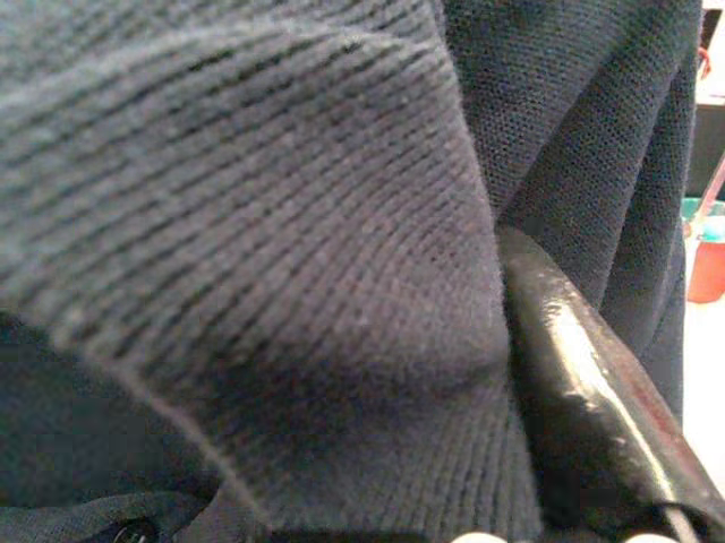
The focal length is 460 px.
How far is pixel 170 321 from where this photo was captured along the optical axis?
0.06 meters

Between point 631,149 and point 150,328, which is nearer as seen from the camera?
point 150,328

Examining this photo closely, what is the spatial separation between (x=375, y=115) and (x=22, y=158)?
4.2cm

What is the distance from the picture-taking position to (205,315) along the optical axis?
0.06m

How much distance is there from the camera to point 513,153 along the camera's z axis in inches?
3.24

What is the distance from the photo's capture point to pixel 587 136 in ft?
0.29

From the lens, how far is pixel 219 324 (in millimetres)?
62

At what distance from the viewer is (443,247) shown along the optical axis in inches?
2.34

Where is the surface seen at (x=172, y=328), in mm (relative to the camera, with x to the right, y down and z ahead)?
(-26, 9, 62)

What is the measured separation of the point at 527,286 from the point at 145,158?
5.3 centimetres

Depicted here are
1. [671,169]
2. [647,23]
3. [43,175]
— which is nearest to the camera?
[43,175]

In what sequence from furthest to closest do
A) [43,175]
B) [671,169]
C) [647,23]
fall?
[671,169] → [647,23] → [43,175]

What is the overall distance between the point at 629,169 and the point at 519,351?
54 millimetres

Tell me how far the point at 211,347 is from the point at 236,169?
25 millimetres

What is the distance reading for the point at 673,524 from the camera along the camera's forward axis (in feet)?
0.19

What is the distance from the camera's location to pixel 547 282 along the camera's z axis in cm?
6.6

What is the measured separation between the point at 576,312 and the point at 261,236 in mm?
43

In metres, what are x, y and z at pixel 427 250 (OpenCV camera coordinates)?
(0.008, -0.002, 0.059)

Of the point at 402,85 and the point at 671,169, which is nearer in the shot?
the point at 402,85

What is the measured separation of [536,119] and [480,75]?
1.3 cm

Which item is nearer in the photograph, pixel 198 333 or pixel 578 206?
pixel 198 333

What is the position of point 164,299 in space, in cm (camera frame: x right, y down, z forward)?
(-2.8, 0.5, 6.3)

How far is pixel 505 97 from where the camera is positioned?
75 millimetres
